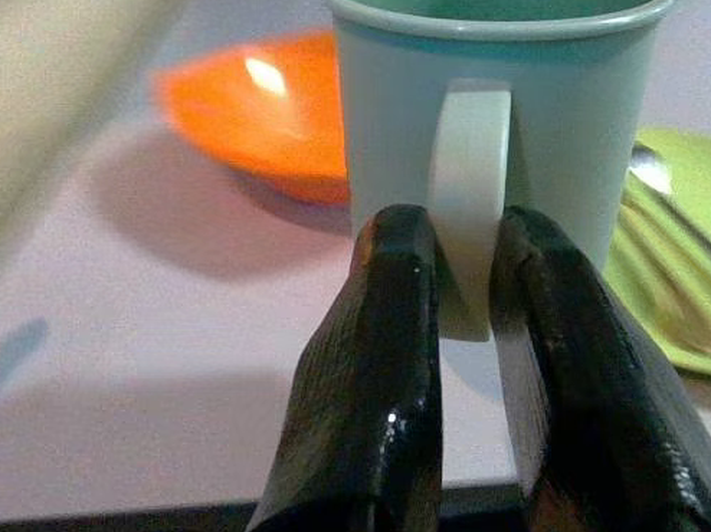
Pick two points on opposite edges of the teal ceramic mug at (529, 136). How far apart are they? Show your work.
True size ≈ 6.8 cm
Opposite edges: (347, 159), (634, 124)
Apparent size = √((634 - 347)² + (159 - 124)²) = 289 px
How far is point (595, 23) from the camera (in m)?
0.11
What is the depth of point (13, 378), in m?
0.23
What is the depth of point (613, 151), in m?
0.13
